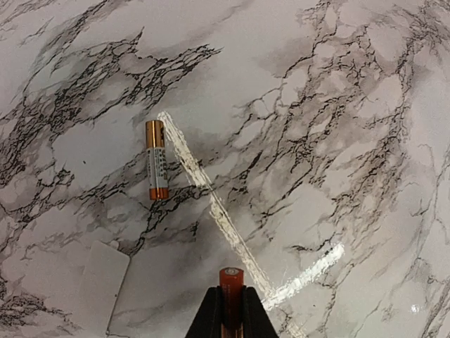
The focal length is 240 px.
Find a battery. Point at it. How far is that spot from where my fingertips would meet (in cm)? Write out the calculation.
Where the fingertips would meet: at (231, 297), depth ≈ 9.3 cm
Battery: at (157, 165), depth ≈ 12.0 cm
Ahead = object depth − fingertip depth = 12.0 − 9.3 = 2.7 cm
Right of the fingertips ≈ -3.9 cm
Down from the fingertips ≈ -5.8 cm
Distance = √(ahead² + right² + down²) = √(2.7² + (-3.9)² + (-5.8)²) = 7.5 cm
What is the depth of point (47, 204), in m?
0.116
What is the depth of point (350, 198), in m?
0.144
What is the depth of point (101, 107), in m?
0.128
